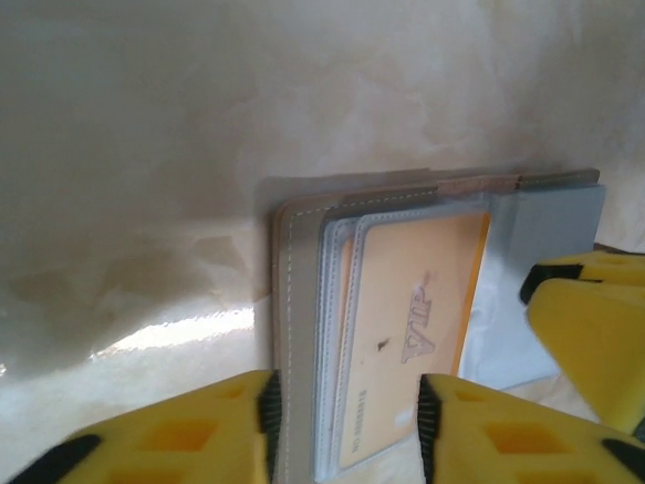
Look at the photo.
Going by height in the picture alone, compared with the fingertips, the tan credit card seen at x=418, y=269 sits higher.
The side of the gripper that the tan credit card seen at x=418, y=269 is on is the right.
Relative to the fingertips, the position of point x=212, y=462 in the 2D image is lower.
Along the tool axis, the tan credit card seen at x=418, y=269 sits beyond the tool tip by 2.0 in.
